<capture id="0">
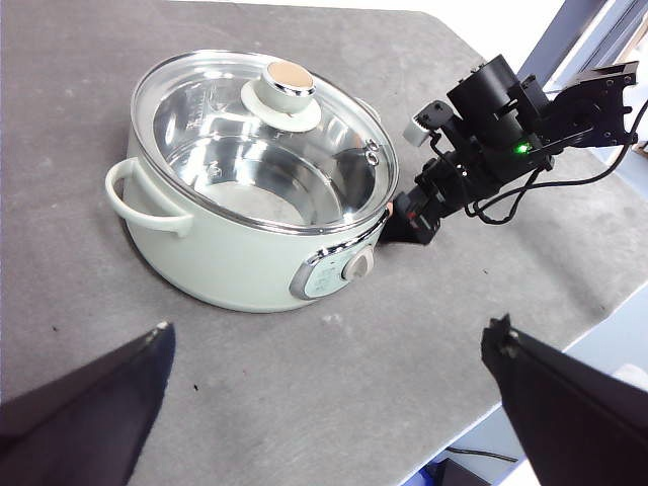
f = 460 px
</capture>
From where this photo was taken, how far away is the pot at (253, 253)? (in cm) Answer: 35.8
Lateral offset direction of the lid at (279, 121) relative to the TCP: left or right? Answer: left
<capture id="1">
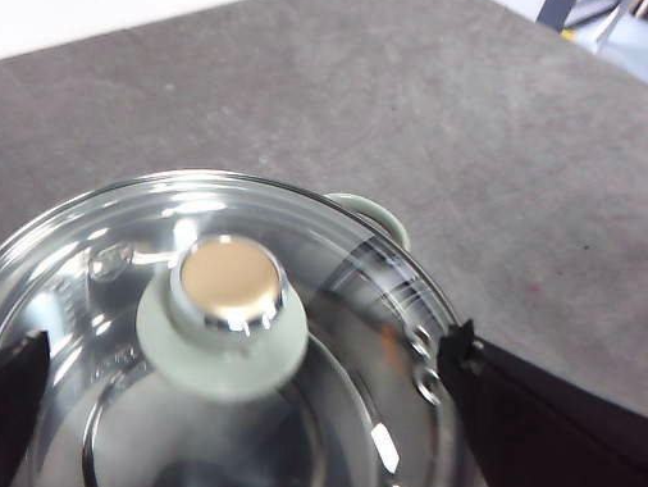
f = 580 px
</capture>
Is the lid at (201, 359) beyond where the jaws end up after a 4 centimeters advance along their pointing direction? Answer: Yes.
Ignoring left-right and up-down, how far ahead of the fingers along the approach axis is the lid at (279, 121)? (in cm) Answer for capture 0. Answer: 26.9
